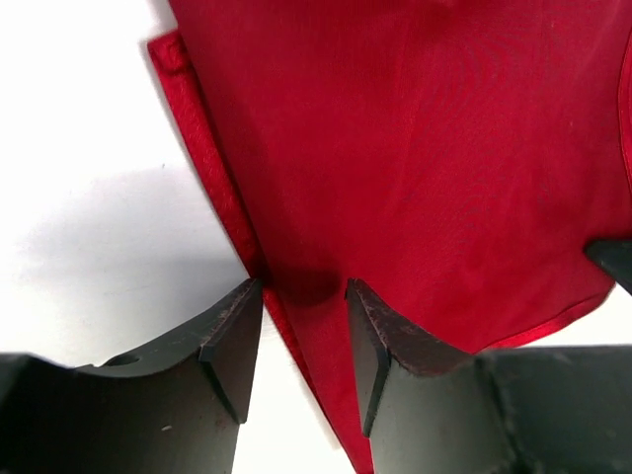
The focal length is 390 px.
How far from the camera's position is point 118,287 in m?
0.125

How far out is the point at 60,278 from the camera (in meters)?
0.116

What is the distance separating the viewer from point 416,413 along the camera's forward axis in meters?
0.054

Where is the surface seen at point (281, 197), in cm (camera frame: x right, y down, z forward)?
(-1.3, -1.6, 13.8)

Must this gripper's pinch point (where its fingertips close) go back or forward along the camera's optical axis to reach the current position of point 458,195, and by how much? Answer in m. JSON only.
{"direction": "forward", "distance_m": 0.029}

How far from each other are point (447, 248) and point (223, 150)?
0.119 meters

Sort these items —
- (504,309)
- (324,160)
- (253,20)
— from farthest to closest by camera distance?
(504,309) → (324,160) → (253,20)

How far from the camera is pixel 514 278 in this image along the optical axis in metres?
0.223

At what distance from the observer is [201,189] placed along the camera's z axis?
0.127 m

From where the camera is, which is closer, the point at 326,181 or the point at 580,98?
the point at 326,181

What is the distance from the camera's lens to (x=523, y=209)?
203 mm

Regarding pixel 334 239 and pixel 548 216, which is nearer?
pixel 334 239

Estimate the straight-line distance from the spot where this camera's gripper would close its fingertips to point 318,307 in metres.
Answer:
0.021

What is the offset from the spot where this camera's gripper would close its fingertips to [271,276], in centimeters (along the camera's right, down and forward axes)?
(-1.3, -0.3, 0.1)

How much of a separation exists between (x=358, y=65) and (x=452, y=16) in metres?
0.043

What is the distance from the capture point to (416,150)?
0.516 feet

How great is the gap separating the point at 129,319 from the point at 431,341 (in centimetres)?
10.0

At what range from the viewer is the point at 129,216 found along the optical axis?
119 mm

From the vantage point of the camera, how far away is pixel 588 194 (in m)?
0.220

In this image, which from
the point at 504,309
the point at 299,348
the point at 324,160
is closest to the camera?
the point at 324,160

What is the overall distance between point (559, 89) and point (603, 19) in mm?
34

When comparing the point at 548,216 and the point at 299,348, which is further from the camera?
the point at 548,216

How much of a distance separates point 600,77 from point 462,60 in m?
0.092

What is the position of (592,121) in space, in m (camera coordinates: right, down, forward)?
(0.143, -0.063, 0.200)

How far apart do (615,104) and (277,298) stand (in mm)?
205

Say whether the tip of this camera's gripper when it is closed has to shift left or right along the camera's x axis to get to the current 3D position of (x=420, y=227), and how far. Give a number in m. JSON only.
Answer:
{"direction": "right", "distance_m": 0.052}

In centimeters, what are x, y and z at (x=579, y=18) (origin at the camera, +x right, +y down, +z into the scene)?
(11.5, -9.9, 16.8)
